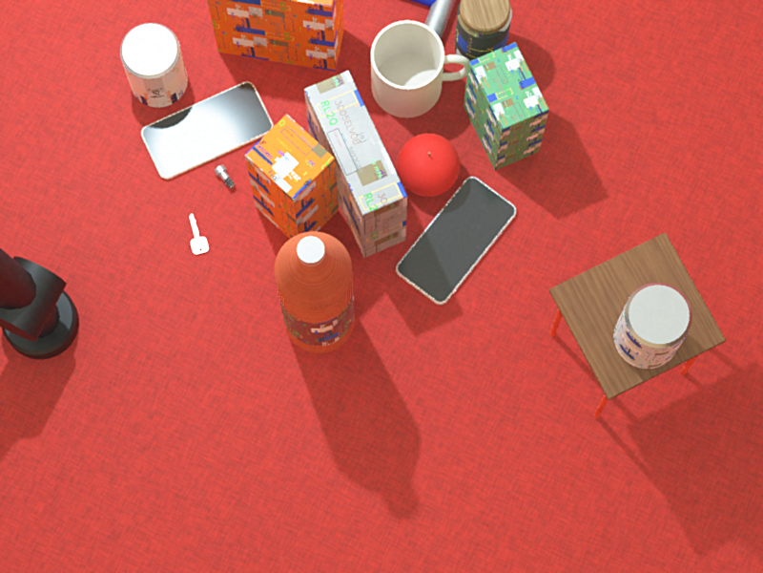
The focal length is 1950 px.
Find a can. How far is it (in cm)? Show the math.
Location: (154, 64)
Edge pixels: (127, 74), (181, 56)
Apparent size = √((181 − 127)² + (74 − 56)²) = 57 px
Actual size ≈ 7.0 cm
Depth = focal length × actual size ÷ apparent size = 1950 × 7.0 ÷ 57 = 239.5 cm
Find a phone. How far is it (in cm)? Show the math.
Location: (456, 240)
Edge pixels: (417, 289), (494, 192)
Apparent size = √((494 − 417)² + (289 − 192)²) = 124 px
Actual size ≈ 16.0 cm
Depth = focal length × actual size ÷ apparent size = 1950 × 16.0 ÷ 124 = 251.6 cm
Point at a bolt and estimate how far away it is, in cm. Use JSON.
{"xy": [224, 176], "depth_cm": 247.0}
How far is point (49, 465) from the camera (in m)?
2.387
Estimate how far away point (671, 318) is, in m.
2.123
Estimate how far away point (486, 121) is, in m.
2.403
